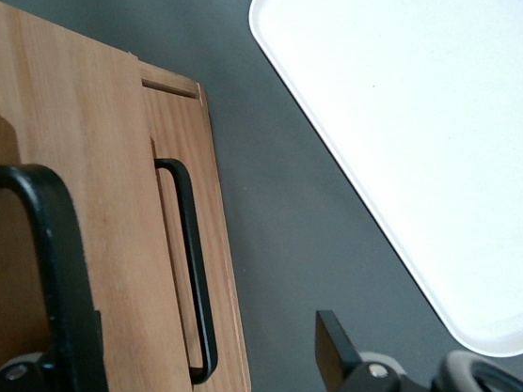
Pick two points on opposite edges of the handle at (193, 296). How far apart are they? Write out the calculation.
True size ≈ 16.4 cm
Edge pixels: (170, 158), (207, 379)
Apparent size = √((207 − 170)² + (379 − 158)²) = 224 px
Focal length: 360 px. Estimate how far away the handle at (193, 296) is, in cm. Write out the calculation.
Depth = focal length × true size ÷ apparent size = 360 × 16.4 ÷ 224 = 26.4 cm
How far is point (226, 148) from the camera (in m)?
0.381
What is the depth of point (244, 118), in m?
0.369
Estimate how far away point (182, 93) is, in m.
0.346
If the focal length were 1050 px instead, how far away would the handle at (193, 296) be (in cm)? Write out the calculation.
Depth = focal length × true size ÷ apparent size = 1050 × 16.4 ÷ 224 = 76.9 cm
